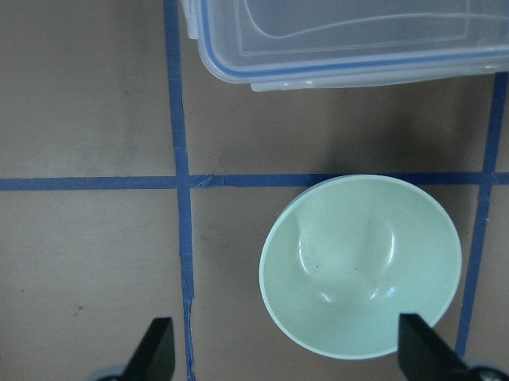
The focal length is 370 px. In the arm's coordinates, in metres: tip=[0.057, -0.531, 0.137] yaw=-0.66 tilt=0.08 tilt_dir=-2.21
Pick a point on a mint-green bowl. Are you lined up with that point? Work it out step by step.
Mint-green bowl: pixel (363, 250)
Where the gripper would land: (272, 245)
Error right in the picture ≈ 0.074 m
Error up in the picture ≈ -0.020 m
Picture right, in the arm's axes = (cos(yaw), sin(yaw)) = (cos(-0.66), sin(-0.66)) = (0.790, -0.613)
Picture up, in the arm's axes = (-sin(yaw), cos(yaw)) = (0.613, 0.790)
Move = error right * picture right + error up * picture up = 0.074 * (0.790, -0.613) + (-0.020) * (0.613, 0.790) = (0.046, -0.061) m
New position = tip + move = (0.057, -0.531) + (0.046, -0.061) = (0.103, -0.592) m
Length of the move = sqrt(0.046^2 + (-0.061)^2) = 0.076 m
Lined up (within 0.02 m)? 0.076 >= 0.02, so no
